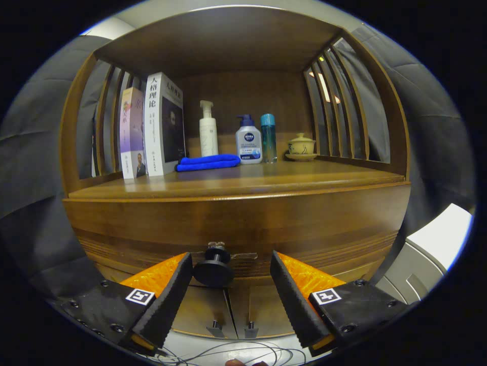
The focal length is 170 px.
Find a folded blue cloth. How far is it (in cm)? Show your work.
Location: (208, 162)
Edges: (177, 165), (239, 159)
Size in pixels = sqrt((239 - 177)^2 + (165 - 159)^2) = 62 px
Physical size ≈ 13.4 cm
Distance from the camera = focal length * physical size / size in pixels = 170 * 13.4 / 62 = 36.7 cm
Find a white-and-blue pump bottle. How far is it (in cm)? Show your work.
Location: (248, 141)
Edges: (236, 139), (261, 139)
Size in pixels = 261 - 236 = 25 px
Physical size ≈ 5.9 cm
Distance from the camera = focal length * physical size / size in pixels = 170 * 5.9 / 25 = 40.1 cm
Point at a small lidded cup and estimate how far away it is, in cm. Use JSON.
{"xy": [301, 144], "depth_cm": 38.6}
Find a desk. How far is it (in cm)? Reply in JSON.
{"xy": [261, 183], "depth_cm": 16.3}
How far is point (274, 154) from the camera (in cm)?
40.0
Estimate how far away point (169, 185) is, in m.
0.186
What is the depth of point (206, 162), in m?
0.342
